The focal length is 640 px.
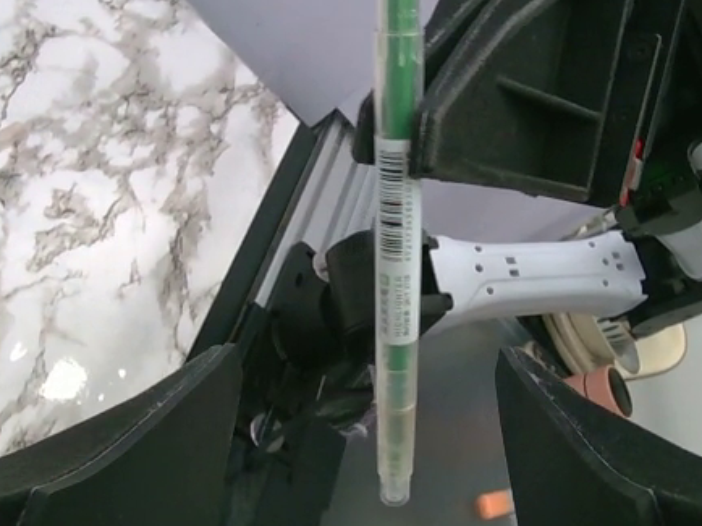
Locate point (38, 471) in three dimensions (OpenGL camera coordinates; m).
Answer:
(-0.038, -0.026, -0.079)

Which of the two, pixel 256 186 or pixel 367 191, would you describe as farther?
pixel 367 191

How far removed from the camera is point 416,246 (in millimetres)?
135

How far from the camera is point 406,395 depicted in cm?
15.1

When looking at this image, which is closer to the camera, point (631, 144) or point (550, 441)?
point (550, 441)

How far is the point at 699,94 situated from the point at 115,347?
358 mm

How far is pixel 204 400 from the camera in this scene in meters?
0.12

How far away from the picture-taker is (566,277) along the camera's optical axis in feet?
1.56

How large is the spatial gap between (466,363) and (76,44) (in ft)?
1.65

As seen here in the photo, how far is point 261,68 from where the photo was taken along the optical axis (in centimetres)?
70.2

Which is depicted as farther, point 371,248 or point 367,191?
point 367,191

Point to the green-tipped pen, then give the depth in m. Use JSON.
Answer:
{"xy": [393, 212], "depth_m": 0.130}

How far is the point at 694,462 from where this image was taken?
0.08 m

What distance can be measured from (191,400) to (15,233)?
0.33 meters

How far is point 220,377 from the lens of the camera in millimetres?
134

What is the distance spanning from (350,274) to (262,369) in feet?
0.37

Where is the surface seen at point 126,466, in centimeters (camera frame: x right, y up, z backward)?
(-3.1, -2.9, -9.0)

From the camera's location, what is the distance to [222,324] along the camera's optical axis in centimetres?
48.7
